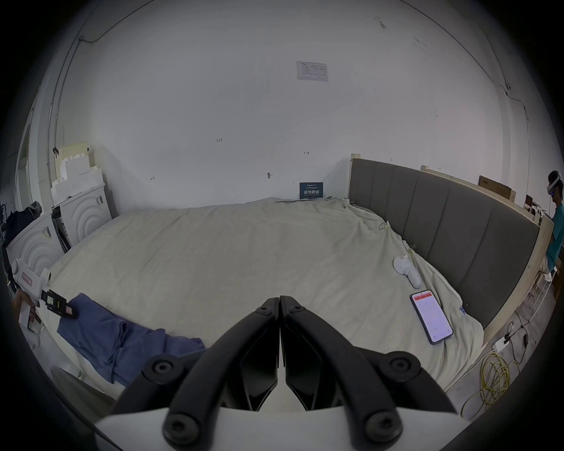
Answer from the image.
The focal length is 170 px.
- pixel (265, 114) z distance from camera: 97.3 centimeters
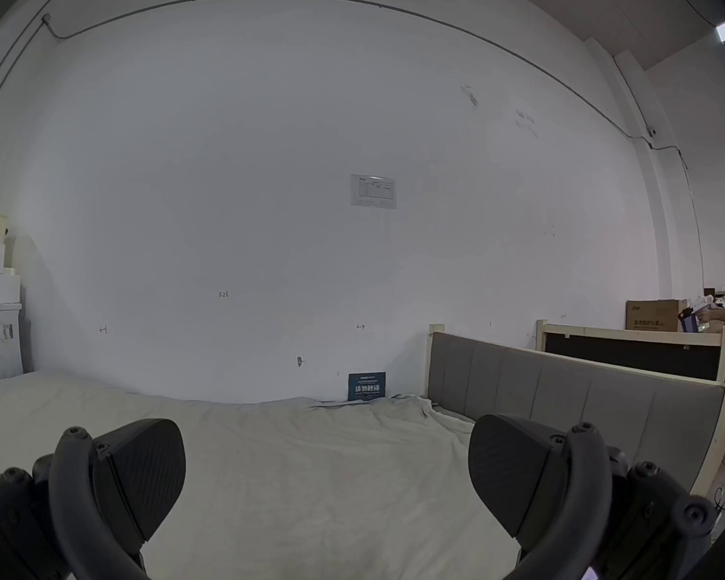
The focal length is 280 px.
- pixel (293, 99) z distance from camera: 119.2 centimeters
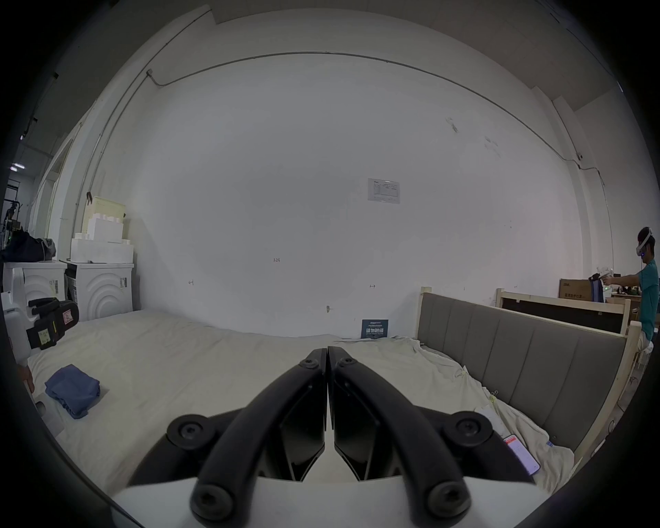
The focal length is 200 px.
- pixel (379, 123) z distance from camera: 123.5 centimeters
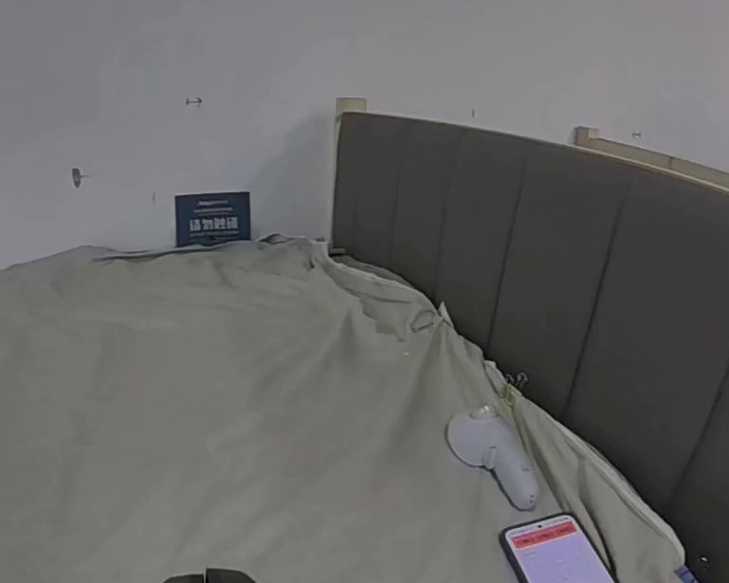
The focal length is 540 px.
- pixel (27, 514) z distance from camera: 37.8 centimeters
